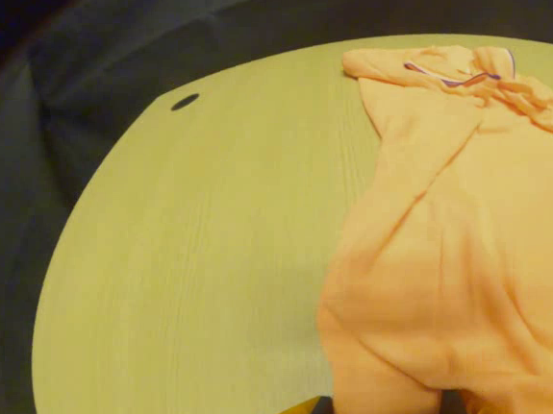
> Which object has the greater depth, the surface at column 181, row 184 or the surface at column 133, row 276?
the surface at column 181, row 184
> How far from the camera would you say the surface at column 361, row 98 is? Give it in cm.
32.5 cm
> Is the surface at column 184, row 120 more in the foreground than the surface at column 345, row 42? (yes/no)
yes
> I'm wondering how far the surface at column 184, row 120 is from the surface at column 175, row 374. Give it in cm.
41.7 cm
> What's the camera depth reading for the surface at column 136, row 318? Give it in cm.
21.8 cm
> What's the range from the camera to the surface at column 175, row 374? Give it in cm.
17.1 cm
